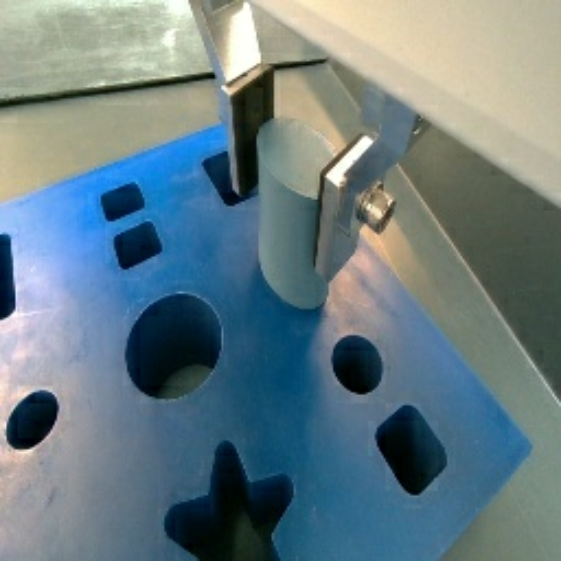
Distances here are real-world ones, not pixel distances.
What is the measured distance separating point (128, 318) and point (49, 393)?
0.039 metres

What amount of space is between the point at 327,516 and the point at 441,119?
105 mm

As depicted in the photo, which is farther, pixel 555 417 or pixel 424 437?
pixel 555 417

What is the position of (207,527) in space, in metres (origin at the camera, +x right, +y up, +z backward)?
(-0.028, -0.078, -0.142)

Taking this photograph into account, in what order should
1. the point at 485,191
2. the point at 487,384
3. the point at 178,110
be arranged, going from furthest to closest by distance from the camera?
the point at 178,110
the point at 485,191
the point at 487,384

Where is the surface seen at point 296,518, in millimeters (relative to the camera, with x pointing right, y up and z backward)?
(8, -64, -122)

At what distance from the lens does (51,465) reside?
0.129 meters

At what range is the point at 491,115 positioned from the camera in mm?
62

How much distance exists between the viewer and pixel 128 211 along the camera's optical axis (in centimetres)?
22.5

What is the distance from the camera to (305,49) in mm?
421

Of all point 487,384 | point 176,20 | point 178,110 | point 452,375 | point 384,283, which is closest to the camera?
point 452,375

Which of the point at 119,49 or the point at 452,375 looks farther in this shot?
the point at 119,49

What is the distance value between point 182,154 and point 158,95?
17.8 centimetres

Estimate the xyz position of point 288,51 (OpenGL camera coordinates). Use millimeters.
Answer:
(17, 210, -415)

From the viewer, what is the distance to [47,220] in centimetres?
19.8

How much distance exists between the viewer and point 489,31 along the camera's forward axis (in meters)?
0.061

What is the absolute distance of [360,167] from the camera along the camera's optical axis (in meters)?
0.108

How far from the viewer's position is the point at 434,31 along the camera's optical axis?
6.6 cm

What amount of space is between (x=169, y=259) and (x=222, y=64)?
8.7cm

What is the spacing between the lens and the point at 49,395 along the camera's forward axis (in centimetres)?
14.5

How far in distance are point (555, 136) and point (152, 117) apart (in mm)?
358

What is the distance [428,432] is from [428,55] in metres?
0.115
